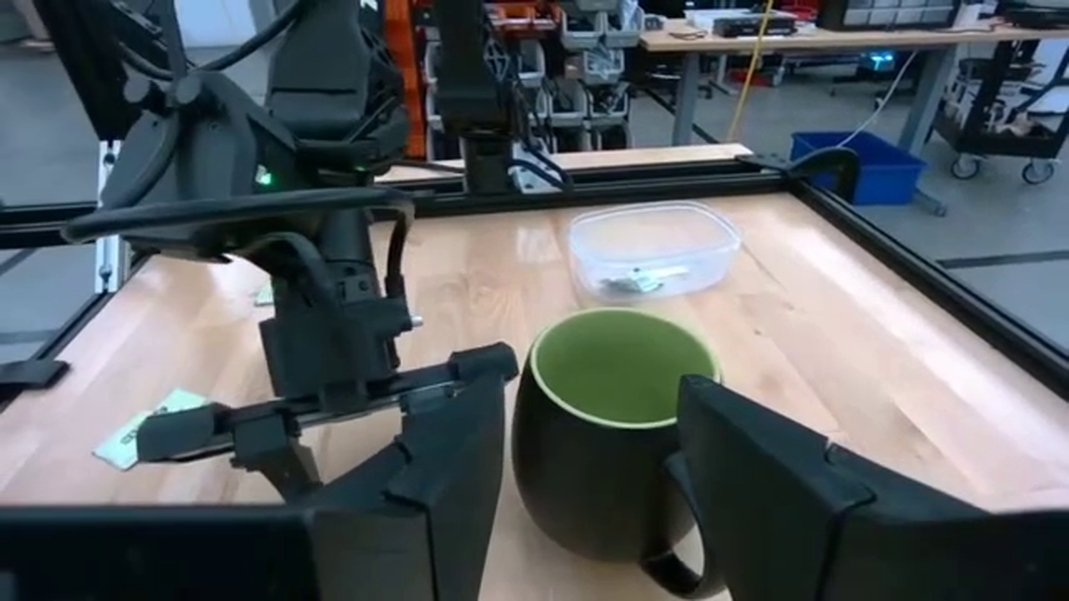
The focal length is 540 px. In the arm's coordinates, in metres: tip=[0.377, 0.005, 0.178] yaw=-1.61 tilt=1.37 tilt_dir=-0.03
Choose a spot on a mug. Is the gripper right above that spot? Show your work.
Mug: pixel (603, 481)
Going straight down, the gripper lands: below the picture
Gap right in the picture ≈ 0.012 m
Gap up in the picture ≈ 0.066 m
Picture right, in the arm's axes = (cos(yaw), sin(yaw)) = (cos(-1.61), sin(-1.61)) = (-0.039, -0.999)
Picture up, in the arm's axes = (-sin(yaw), cos(yaw)) = (0.999, -0.039)
Move = gap right × picture right + gap up × picture up = 0.012 × (-0.039, -0.999) + 0.066 × (0.999, -0.039) = (0.065, -0.015) m
New position = tip + move = (0.377, 0.005) + (0.065, -0.015) = (0.442, -0.010) m
Length of the move = √(0.065² + (-0.015)²) = 0.067 m
Lined up (within 0.02 m)? 0.067 ≥ 0.02, so no
